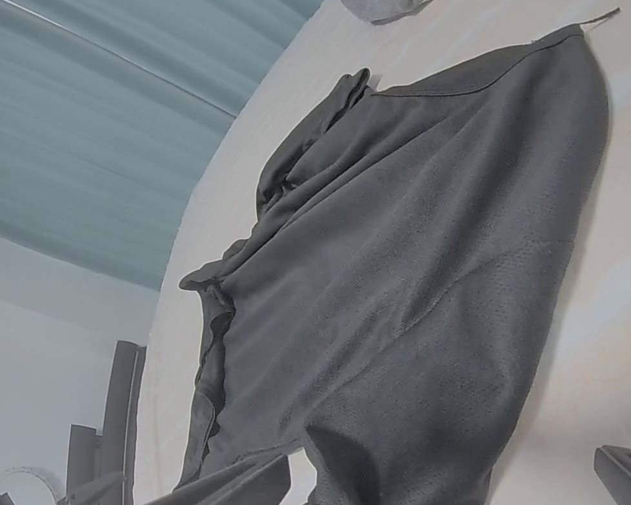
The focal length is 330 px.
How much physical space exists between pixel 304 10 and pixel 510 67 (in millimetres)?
1573

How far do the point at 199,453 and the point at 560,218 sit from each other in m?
0.435

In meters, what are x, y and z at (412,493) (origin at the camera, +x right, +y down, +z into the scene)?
(0.031, 0.091, 0.104)

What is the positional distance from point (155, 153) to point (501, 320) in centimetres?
213.3

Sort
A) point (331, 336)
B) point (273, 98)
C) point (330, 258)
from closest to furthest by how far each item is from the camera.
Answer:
1. point (331, 336)
2. point (330, 258)
3. point (273, 98)

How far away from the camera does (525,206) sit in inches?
4.80

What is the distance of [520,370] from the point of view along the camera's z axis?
0.324 ft

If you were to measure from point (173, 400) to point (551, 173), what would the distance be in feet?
2.217

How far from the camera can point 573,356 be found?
0.289 ft

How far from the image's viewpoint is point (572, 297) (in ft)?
0.314

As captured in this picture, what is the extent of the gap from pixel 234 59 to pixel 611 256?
5.903 feet

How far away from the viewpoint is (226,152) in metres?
1.138

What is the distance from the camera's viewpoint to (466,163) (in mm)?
162

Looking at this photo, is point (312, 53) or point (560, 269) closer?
point (560, 269)

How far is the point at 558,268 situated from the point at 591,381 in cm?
4.4

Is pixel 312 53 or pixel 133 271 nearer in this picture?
pixel 312 53

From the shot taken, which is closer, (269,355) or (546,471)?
(546,471)

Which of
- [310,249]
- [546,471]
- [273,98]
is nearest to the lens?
[546,471]

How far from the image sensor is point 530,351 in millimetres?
99

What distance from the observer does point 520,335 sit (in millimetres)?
103

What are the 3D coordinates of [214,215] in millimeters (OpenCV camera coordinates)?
(-236, -87, 809)

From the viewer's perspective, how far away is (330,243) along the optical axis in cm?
25.6

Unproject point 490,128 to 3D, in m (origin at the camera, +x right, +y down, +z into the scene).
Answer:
(0.087, -0.068, 0.154)
